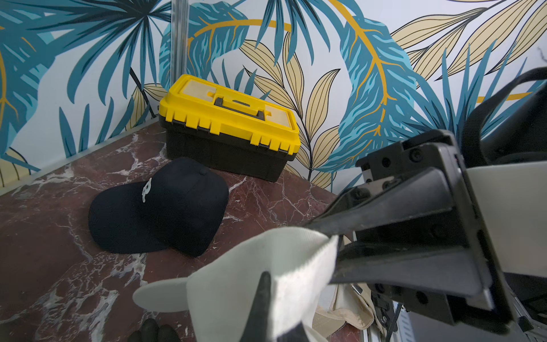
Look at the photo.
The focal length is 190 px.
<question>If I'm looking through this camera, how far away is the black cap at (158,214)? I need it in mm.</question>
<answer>346</answer>
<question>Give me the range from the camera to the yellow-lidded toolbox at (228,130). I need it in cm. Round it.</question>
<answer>47</answer>
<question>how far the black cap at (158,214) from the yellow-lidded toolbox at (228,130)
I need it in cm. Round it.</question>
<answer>23</answer>
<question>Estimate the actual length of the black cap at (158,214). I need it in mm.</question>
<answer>244</answer>
